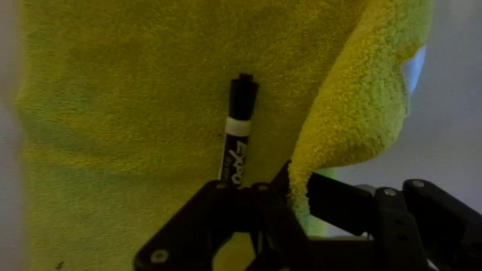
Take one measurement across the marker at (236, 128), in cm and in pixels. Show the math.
Physical size ≈ 1.5 cm
Endpoints: (225, 127), (249, 131)
Size in pixels = √((249 - 225)² + (131 - 127)²) = 24 px
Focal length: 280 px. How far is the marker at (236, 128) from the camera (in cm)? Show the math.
Depth = focal length × physical size / size in pixels = 280 × 1.5 / 24 = 17.5 cm
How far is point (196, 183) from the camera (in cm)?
21.2
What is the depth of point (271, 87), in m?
0.18
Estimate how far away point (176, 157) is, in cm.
20.7
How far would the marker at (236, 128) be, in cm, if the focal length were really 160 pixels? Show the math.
Depth = focal length × physical size / size in pixels = 160 × 1.5 / 24 = 10.0 cm
